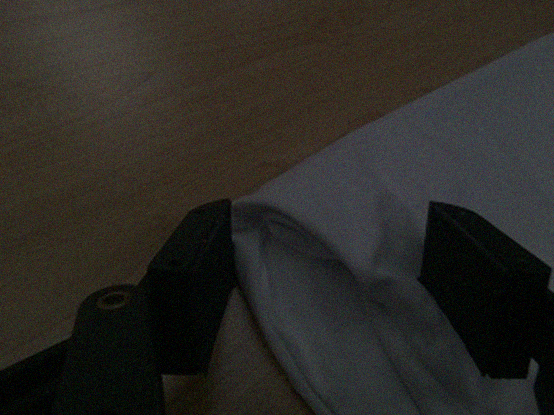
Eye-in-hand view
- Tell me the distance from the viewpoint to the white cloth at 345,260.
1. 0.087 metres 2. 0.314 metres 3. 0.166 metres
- 1
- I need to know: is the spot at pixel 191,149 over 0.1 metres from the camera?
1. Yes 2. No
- 1
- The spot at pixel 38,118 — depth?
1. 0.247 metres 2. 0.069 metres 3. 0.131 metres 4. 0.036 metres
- 3
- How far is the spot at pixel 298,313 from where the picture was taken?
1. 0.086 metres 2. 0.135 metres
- 1
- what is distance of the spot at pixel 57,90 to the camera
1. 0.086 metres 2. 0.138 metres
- 2
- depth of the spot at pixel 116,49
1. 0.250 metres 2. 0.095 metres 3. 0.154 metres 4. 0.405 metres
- 3
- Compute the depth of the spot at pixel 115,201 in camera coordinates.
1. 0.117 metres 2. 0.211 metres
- 1
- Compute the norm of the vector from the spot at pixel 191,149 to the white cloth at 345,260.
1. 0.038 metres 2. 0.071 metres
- 2
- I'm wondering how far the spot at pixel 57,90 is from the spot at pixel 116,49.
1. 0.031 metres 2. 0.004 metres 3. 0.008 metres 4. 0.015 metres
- 1
